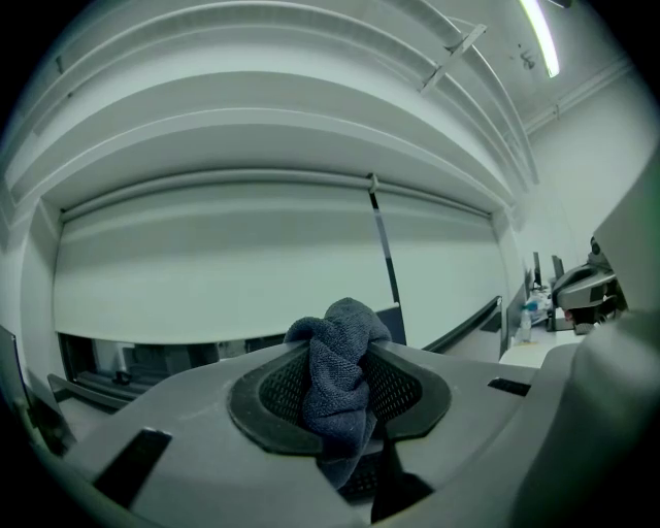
* **range the spot at 398,124 to the bunched dark blue cloth seen at 340,383:** 96.5 cm
* **range the spot at 420,345 to the spot at 401,301:** 24.8 cm
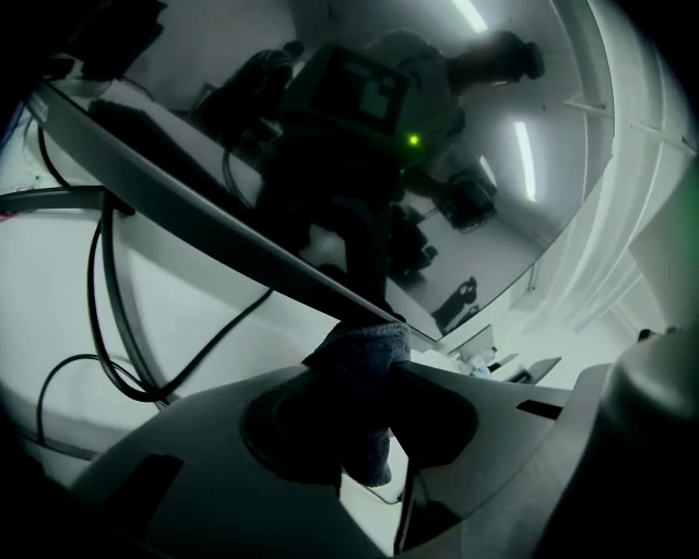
* **range the spot at 454,353 to the spot at 428,356:** 27.6 cm
